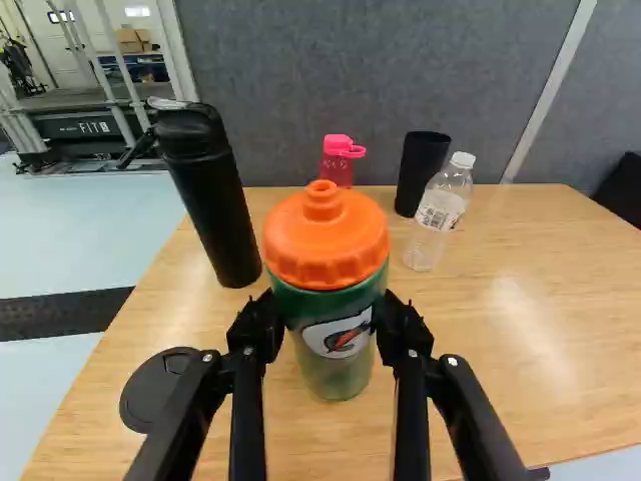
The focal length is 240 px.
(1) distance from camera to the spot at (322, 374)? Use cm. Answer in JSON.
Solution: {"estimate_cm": 18.3}
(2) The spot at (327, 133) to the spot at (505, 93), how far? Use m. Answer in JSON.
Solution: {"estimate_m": 0.444}
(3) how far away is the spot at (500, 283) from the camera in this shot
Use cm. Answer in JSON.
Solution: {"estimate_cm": 39.6}
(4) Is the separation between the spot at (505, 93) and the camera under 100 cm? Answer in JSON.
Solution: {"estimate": true}
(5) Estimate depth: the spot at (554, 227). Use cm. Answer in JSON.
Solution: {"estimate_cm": 52.7}
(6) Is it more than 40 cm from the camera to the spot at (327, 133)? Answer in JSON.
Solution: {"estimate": true}
